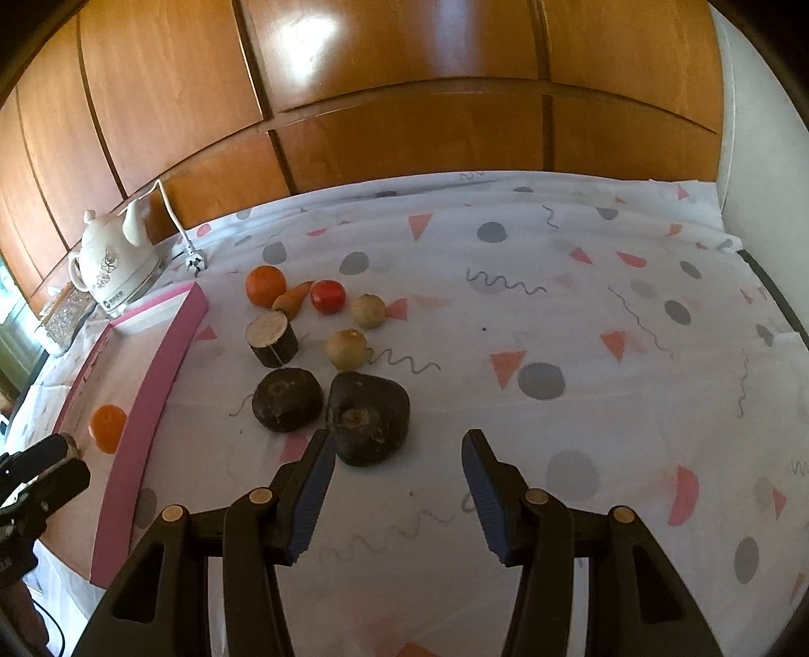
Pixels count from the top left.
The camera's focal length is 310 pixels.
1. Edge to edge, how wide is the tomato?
31 mm.
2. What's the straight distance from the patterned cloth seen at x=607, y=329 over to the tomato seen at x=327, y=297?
215 mm.
